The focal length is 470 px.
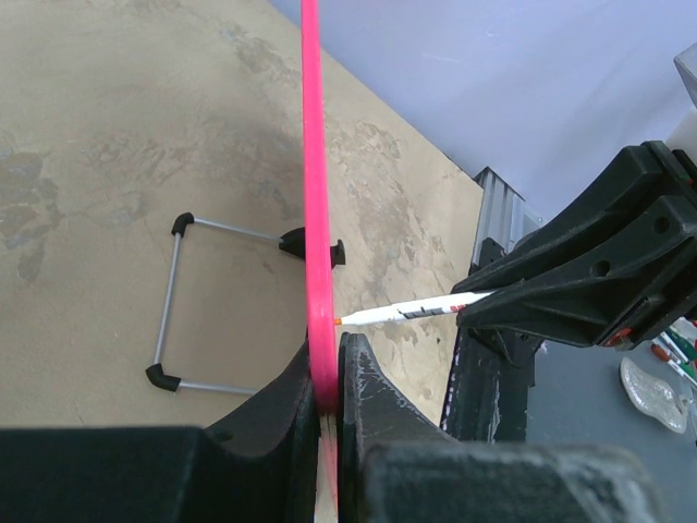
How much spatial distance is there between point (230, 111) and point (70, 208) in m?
0.229

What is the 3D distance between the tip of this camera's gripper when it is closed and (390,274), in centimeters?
40.6

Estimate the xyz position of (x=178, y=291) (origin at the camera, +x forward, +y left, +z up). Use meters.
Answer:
(0.387, 0.139, -0.025)

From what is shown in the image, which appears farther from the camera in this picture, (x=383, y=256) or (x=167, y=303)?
(x=383, y=256)

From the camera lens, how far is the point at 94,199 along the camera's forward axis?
386 mm

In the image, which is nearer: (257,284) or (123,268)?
(123,268)

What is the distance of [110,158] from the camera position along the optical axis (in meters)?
0.417

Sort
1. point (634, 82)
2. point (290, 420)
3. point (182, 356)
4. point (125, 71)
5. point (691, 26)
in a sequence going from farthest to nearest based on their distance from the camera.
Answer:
point (634, 82), point (691, 26), point (125, 71), point (182, 356), point (290, 420)

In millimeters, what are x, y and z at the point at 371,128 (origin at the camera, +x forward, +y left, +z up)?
(702, -35, 200)

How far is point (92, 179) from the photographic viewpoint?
0.394 m

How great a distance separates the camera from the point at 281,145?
0.562m

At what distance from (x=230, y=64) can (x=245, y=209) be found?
225mm

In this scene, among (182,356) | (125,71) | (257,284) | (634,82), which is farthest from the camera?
(634,82)

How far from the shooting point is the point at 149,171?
1.419ft

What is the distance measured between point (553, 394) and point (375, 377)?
1.963 ft

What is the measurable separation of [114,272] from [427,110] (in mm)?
611

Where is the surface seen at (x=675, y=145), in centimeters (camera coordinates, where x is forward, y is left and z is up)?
(22.5, -16.2, 5.8)

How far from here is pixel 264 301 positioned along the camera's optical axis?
0.431 m

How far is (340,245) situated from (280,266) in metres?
0.083

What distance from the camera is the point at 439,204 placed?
0.700 m

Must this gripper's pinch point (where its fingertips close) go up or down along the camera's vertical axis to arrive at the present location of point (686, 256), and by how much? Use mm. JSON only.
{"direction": "up", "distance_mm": 29}

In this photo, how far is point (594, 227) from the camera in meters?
0.234

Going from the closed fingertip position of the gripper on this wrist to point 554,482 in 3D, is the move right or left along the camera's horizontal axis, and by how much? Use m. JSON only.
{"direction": "right", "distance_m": 0.017}

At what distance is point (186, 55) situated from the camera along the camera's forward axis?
1.800ft

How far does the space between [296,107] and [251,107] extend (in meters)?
0.075

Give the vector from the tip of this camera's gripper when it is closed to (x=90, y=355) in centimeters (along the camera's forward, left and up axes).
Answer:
(17.6, 17.4, -3.8)

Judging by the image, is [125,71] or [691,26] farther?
[691,26]
